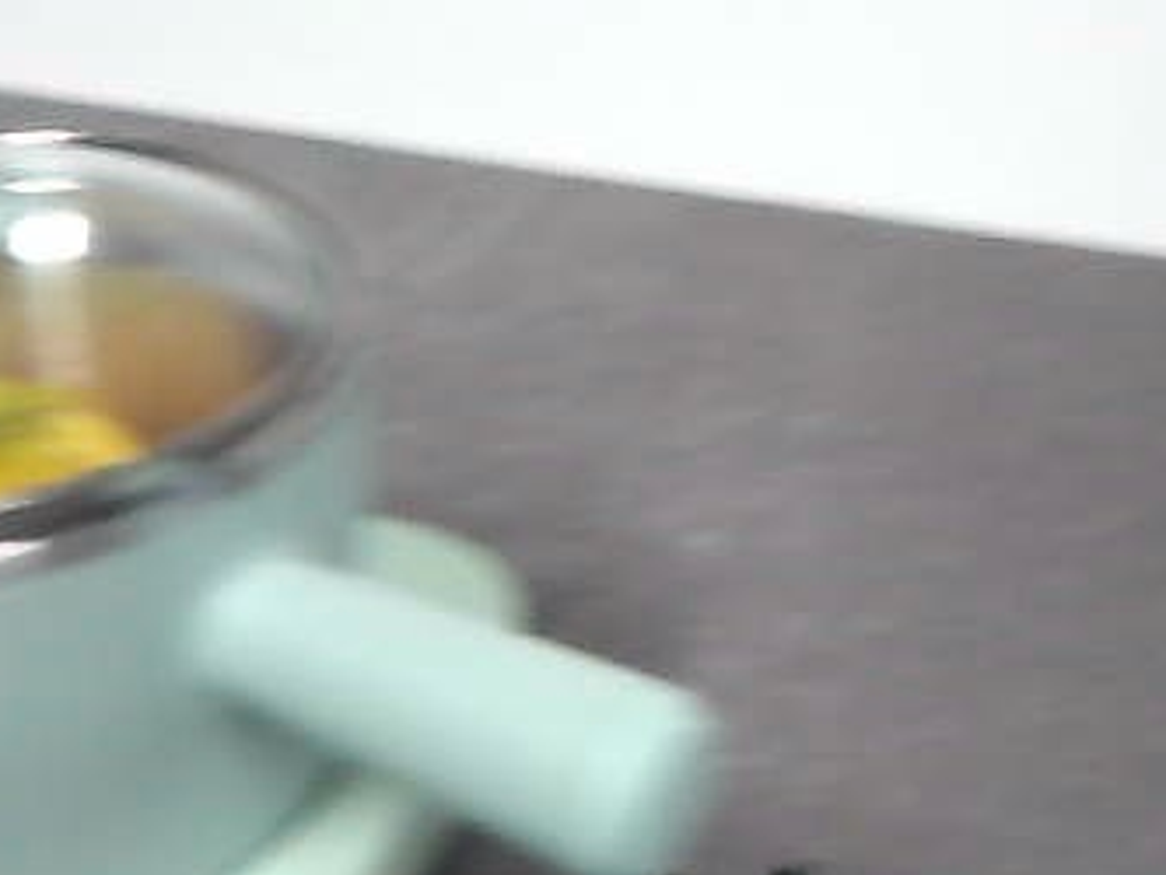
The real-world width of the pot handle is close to 2.7cm.
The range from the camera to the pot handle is 23.2cm.
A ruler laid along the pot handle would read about 8.7cm.
